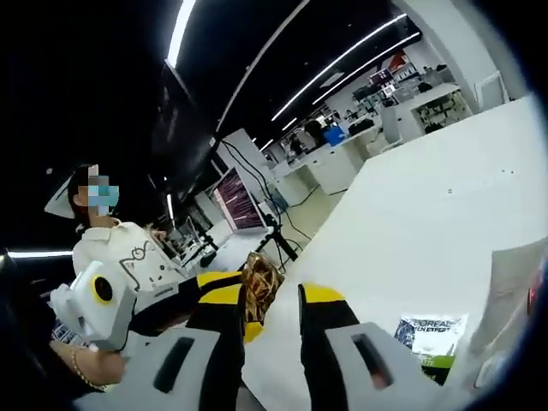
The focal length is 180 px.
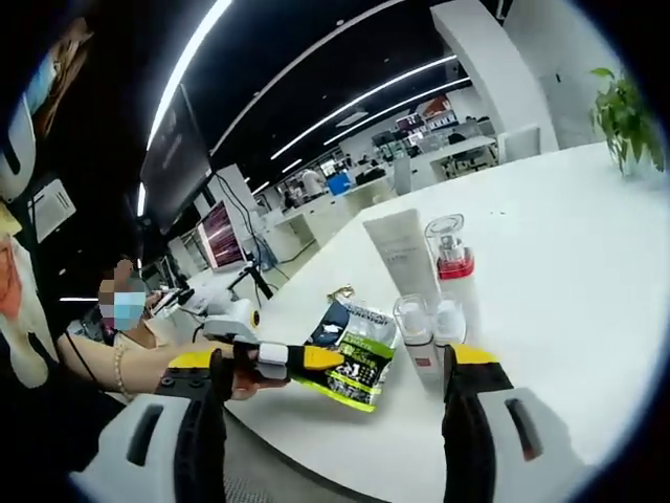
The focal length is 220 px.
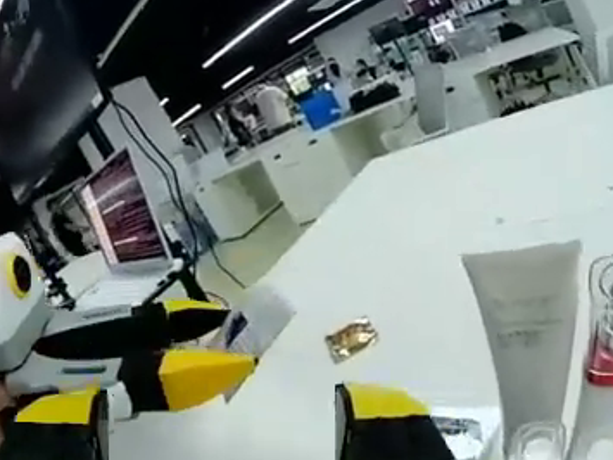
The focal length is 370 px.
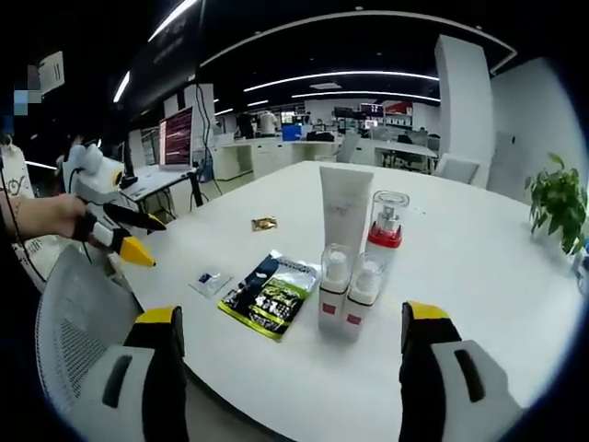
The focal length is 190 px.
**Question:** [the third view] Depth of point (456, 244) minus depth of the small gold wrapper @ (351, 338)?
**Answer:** By about 0.072 m.

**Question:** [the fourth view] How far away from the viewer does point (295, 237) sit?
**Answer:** That's 0.440 m.

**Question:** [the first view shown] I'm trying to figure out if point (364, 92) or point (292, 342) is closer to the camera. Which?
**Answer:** Closer: point (292, 342)

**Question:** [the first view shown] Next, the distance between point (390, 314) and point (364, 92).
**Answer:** They're about 5.790 m apart.

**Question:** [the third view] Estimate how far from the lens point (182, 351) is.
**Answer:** Its depth is about 0.171 m.

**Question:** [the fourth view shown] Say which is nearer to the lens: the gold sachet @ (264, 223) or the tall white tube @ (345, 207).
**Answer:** The tall white tube.

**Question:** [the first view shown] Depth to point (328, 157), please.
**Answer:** About 2.638 m.

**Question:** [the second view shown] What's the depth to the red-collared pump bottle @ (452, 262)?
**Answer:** That's 0.184 m.

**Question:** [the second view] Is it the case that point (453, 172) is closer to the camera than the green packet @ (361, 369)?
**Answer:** No

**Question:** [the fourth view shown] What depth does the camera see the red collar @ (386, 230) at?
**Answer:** Around 0.183 m.

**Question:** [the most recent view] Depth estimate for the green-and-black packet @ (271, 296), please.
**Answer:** It's roughly 0.284 m from the lens.

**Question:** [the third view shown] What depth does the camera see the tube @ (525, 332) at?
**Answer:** 0.154 m from the camera.

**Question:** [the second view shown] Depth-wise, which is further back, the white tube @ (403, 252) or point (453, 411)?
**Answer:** Probably the white tube @ (403, 252).

